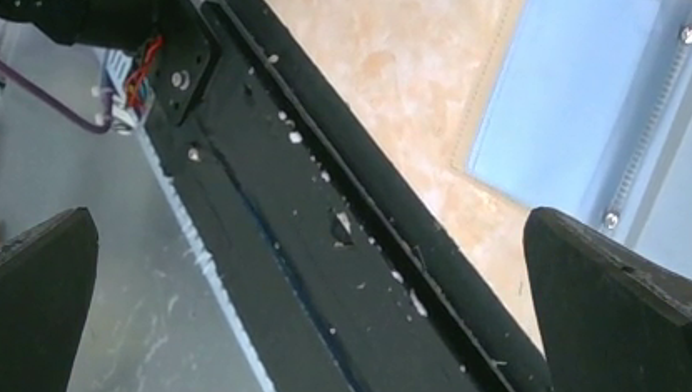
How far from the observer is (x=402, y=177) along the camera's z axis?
0.360m

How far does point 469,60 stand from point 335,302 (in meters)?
0.149

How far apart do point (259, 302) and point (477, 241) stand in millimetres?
162

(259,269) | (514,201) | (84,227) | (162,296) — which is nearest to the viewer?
(84,227)

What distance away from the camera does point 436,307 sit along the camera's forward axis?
1.145 ft

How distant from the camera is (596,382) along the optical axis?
115mm

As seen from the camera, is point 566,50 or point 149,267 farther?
point 149,267

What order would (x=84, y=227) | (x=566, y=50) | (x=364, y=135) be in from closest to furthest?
(x=84, y=227), (x=566, y=50), (x=364, y=135)

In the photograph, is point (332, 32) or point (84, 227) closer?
point (84, 227)

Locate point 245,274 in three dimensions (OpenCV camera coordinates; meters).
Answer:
(-0.061, 0.047, 0.444)

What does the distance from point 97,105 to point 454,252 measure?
1.287ft

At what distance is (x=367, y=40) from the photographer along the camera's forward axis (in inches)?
14.71

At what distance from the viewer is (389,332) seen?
364 millimetres

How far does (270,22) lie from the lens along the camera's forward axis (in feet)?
1.462

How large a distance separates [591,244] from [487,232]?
201 millimetres

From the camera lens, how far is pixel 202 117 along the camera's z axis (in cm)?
48.8

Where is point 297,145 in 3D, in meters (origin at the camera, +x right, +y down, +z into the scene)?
(-0.028, -0.029, 0.417)

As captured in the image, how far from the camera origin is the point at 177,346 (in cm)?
50.5

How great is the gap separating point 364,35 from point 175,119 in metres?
0.182

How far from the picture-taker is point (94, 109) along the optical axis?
618 mm

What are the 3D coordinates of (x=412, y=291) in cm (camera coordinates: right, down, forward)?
(3.2, 4.5, 35.4)

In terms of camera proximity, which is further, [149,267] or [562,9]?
[149,267]

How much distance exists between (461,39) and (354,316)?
15.2 centimetres
